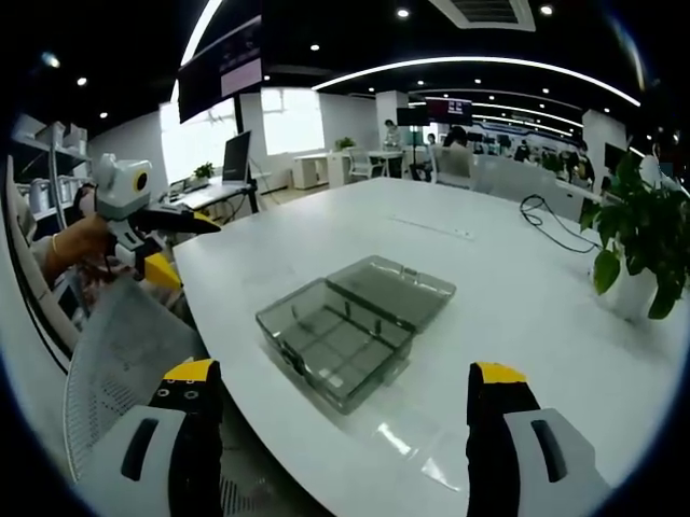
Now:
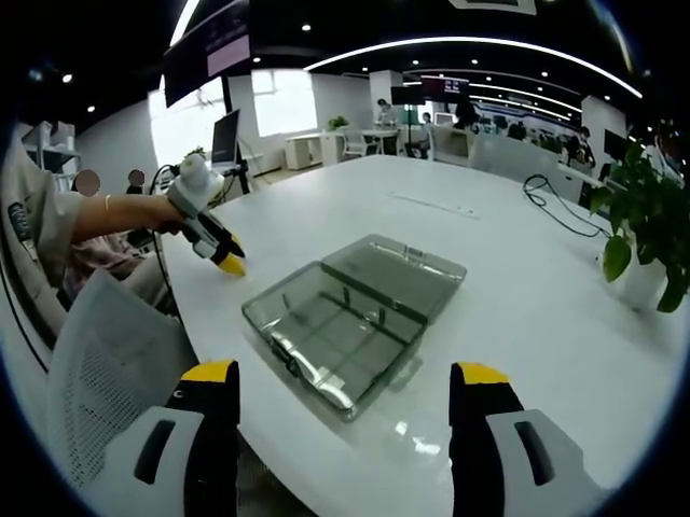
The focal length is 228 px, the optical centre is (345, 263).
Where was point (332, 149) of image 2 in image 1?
[338, 169]
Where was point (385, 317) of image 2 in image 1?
[381, 327]
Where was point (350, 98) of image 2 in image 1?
[357, 118]
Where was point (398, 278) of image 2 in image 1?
[393, 294]
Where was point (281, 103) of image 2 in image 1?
[290, 122]
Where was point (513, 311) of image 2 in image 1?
[499, 324]
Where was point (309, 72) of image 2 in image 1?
[317, 92]
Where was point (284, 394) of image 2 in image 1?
[290, 390]
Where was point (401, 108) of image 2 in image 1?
[406, 129]
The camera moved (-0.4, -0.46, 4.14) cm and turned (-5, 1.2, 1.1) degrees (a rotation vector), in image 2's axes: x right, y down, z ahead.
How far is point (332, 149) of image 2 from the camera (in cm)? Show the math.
Same point in image 1: (338, 169)
Lens distortion: too large to triangulate
Depth: about 360.2 cm
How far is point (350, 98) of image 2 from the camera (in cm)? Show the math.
Same point in image 1: (357, 118)
Lens distortion: too large to triangulate
Depth: about 504.2 cm
